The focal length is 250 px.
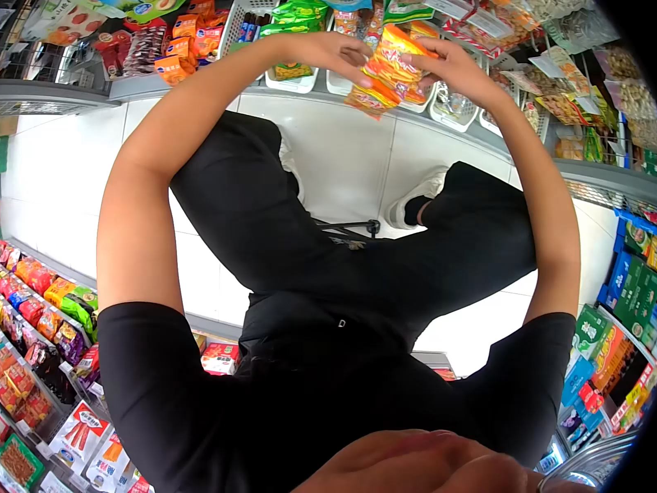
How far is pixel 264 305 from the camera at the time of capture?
18.28 inches

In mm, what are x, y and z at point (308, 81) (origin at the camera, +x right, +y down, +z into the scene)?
(-40, -438, 564)

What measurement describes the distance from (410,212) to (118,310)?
2.252 feet

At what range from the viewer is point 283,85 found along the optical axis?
0.532 m

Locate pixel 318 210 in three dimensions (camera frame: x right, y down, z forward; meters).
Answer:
(-0.029, -0.111, 0.765)

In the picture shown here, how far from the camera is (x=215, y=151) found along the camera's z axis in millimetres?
255

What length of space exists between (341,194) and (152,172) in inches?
24.44

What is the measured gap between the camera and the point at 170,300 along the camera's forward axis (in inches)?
7.01

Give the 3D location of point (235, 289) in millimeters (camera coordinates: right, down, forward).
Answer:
(-341, 161, 880)

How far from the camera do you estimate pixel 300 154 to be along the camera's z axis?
28.53 inches

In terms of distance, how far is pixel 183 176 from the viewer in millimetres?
259

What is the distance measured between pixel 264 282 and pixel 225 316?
22.46 inches

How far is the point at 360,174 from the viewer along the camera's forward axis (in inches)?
30.57

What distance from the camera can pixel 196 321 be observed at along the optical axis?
0.833 m

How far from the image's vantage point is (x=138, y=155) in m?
0.172
